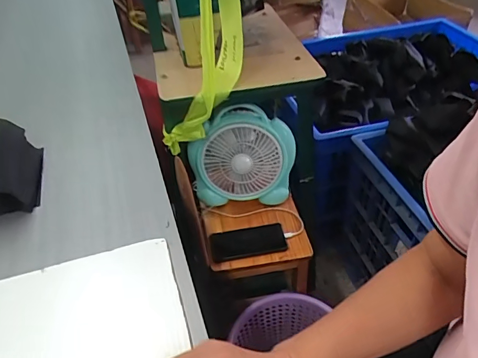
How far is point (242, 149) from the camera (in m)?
0.893
